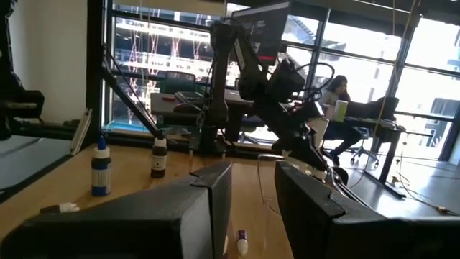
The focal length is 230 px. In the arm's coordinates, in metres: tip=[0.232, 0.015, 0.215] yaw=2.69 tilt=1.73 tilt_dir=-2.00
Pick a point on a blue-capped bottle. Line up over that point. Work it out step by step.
Blue-capped bottle: pixel (101, 161)
Spot straight below the gripper: below the image
Offset right in the image ≈ -0.250 m
Offset up in the image ≈ 0.319 m
Image right, in the arm's axes = (cos(yaw), sin(yaw)) = (cos(2.69), sin(2.69)) = (-0.900, 0.436)
Image up, in the arm's axes = (-sin(yaw), cos(yaw)) = (-0.436, -0.900)
Move = offset right × image right + offset up × image up = -0.250 × (-0.900, 0.436) + 0.319 × (-0.436, -0.900) = (0.086, -0.396) m
Goal = tip + move = (0.232, 0.015) + (0.086, -0.396) = (0.318, -0.381) m
Distance to move = √(0.086² + (-0.396)²) = 0.405 m
Lined up already (within 0.02 m)? 0.405 ≥ 0.02, so no
